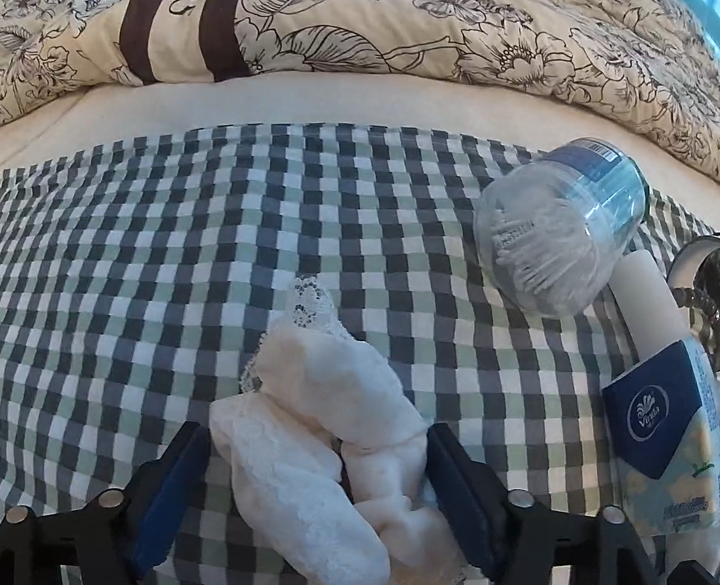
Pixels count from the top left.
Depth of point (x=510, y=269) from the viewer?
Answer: It's roughly 13.2 centimetres from the lens.
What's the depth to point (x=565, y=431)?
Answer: 11.7 centimetres, roughly.
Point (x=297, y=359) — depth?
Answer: The depth is 8.3 centimetres.
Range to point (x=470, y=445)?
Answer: Roughly 11.3 centimetres from the viewpoint.
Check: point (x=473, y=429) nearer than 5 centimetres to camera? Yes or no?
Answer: No.
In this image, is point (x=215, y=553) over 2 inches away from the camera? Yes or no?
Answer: Yes.
